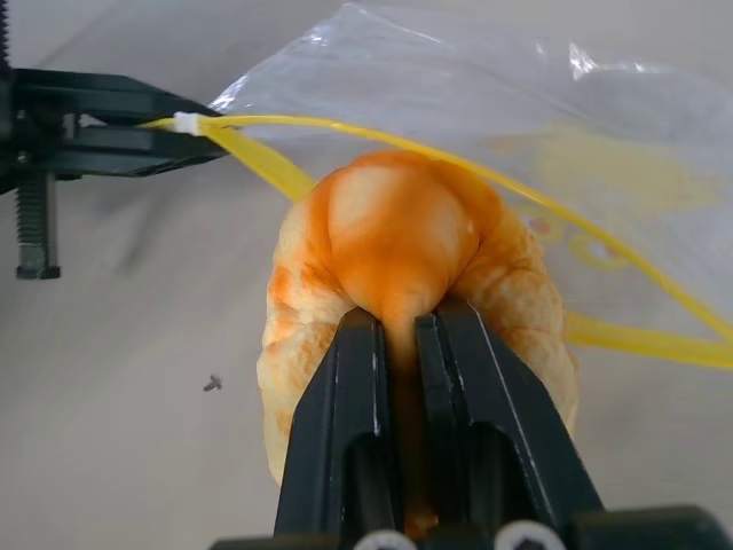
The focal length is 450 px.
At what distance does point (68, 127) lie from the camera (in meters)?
0.158

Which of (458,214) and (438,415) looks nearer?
(438,415)

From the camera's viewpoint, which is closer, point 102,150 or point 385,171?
point 385,171

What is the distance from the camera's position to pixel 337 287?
92 mm

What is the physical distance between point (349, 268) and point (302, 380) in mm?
23

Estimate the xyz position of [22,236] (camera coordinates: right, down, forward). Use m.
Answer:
(-0.125, -0.014, 0.164)

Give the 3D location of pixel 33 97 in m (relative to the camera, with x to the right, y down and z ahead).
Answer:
(-0.113, -0.061, 0.153)

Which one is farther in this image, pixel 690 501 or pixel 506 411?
pixel 690 501

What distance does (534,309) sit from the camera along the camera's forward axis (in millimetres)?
93

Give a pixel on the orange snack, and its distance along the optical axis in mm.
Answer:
(394, 269), 82 mm

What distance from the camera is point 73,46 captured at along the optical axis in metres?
0.277

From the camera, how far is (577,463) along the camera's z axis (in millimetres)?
58

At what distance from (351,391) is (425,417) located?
0.012m

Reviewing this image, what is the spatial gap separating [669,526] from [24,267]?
0.201m

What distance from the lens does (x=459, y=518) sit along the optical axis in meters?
0.062

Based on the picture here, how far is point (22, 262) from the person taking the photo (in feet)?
0.545

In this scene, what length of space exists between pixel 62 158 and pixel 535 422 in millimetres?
175

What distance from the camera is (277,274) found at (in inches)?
4.08
